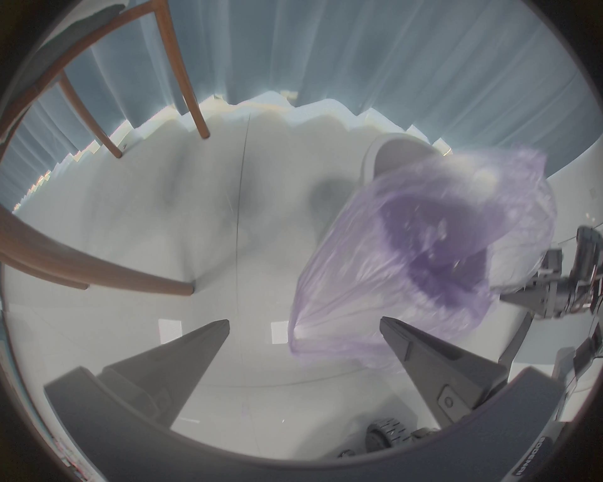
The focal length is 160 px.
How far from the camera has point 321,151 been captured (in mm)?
449

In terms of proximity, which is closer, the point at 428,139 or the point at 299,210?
the point at 299,210

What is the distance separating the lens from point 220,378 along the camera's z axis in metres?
0.25

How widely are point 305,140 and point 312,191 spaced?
0.19 m

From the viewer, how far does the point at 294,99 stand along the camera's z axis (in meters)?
0.40

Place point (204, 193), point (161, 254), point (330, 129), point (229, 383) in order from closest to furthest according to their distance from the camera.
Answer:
point (229, 383)
point (161, 254)
point (204, 193)
point (330, 129)

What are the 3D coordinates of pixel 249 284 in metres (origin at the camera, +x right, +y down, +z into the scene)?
(-0.105, 0.086, 0.316)

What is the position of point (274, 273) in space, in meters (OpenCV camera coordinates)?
(-0.055, 0.066, 0.332)

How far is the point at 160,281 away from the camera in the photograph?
0.653 feet

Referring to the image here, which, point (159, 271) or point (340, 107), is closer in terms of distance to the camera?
point (159, 271)

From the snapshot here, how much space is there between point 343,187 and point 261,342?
0.43 m

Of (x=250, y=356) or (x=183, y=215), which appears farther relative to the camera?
(x=183, y=215)

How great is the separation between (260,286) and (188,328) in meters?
0.18

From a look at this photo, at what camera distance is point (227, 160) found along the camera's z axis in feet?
1.26

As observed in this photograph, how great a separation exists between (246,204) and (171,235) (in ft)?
0.62

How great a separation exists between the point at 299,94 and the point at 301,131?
0.12 m

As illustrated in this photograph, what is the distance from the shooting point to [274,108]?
46.8cm

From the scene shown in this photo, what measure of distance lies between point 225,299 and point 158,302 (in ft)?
0.52

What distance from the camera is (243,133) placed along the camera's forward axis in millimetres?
420

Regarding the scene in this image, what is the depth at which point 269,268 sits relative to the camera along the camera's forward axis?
0.33m

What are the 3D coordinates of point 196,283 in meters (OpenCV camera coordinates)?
(-0.216, 0.087, 0.295)

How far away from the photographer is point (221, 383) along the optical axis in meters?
0.25

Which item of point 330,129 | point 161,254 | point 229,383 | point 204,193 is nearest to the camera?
point 229,383
